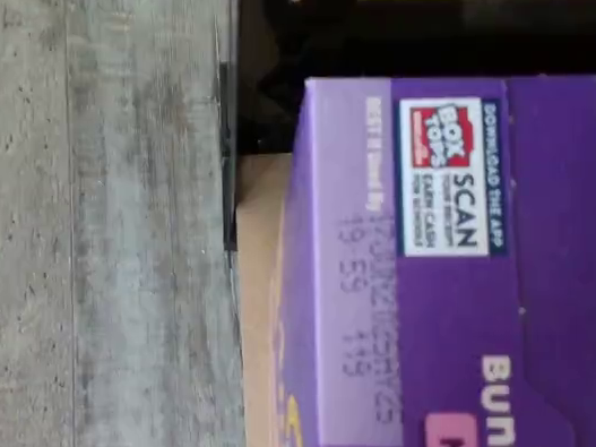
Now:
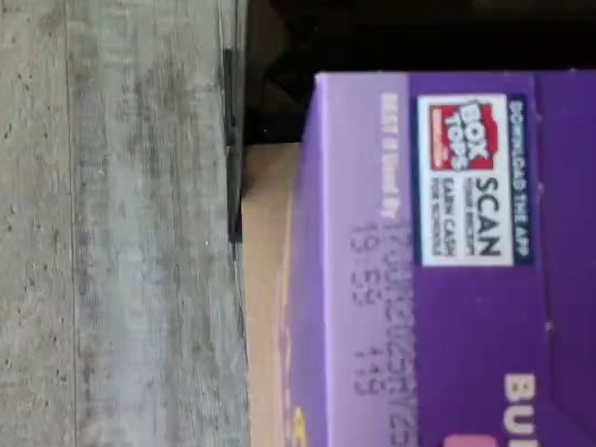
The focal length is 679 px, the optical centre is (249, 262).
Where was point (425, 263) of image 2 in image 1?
[408, 253]
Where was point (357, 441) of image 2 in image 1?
[345, 418]
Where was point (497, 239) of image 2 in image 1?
[473, 231]
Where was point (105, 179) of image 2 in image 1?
[104, 189]
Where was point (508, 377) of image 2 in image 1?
[485, 359]
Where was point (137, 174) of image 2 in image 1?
[135, 185]
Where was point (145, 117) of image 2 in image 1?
[143, 129]
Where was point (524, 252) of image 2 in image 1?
[498, 243]
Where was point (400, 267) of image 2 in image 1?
[385, 257]
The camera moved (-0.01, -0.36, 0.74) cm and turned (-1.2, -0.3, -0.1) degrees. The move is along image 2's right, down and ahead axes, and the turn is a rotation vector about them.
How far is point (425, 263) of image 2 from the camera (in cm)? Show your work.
Match in image 1: (408, 253)
Lens distortion: small
With the camera's turn undone = (408, 253) rotated by (1.2, 0.3, 0.1) degrees = (412, 239)
Parallax in y = 239 - 263 = -24 px
Pixels from centre = 239 - 262 = -23 px
Depth = (focal length * move down - pixels from centre * move ahead) / parallax = (679 * (-0.36) - (-23) * 0.74) / (-24) = (-244.44 - (-17.02)) / (-24) = -227.42 / (-24) = 9.5 cm
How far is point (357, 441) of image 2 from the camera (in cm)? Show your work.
Match in image 1: (345, 418)
Lens distortion: small
With the camera's turn undone = (345, 418) rotated by (1.2, 0.3, 0.1) degrees = (348, 403)
Parallax in y = 403 - 441 = -38 px
Pixels from centre = 403 - 262 = 141 px
Depth = (focal length * move down - pixels from centre * move ahead) / parallax = (679 * (-0.36) - 141 * 0.74) / (-38) = (-244.44 - 104.34) / (-38) = -348.78 / (-38) = 9.2 cm
